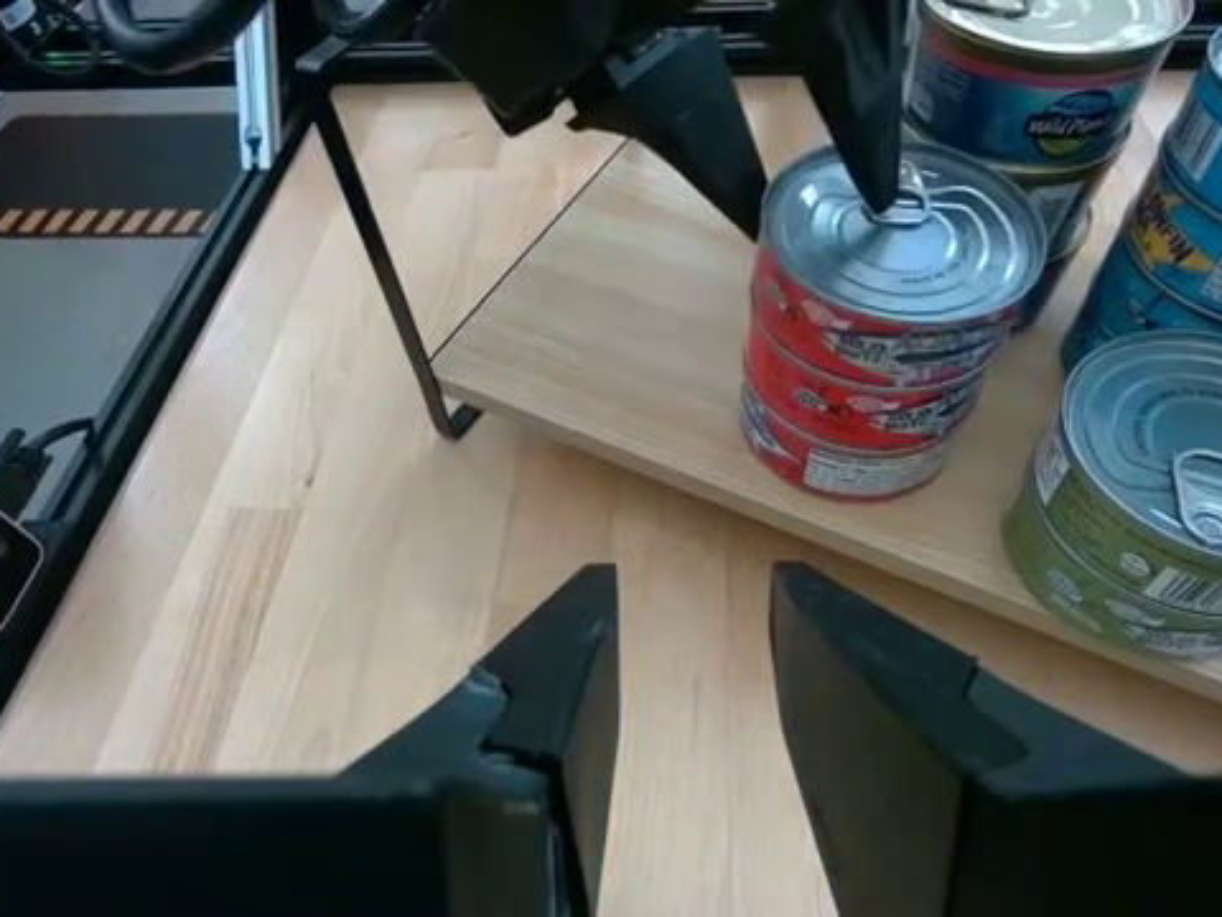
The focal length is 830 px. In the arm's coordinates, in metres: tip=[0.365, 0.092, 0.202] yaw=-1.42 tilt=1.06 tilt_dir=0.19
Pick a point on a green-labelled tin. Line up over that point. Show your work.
Green-labelled tin: at (1190, 497)
Spot straight below the gripper: below the image
Offset right in the image ≈ 0.144 m
Offset up in the image ≈ 0.082 m
Image right, in the arm's axes = (cos(yaw), sin(yaw)) = (cos(-1.42), sin(-1.42)) = (0.150, -0.989)
Image up, in the arm's axes = (-sin(yaw), cos(yaw)) = (0.989, 0.150)
Move = offset right * image right + offset up * image up = 0.144 * (0.150, -0.989) + 0.082 * (0.989, 0.150) = (0.103, -0.130) m
New position = tip + move = (0.365, 0.092) + (0.103, -0.130) = (0.468, -0.038) m
Length of the move = sqrt(0.103^2 + (-0.130)^2) = 0.166 m
Lined up before the move (within 0.02 m)? 0.166 >= 0.02, so no
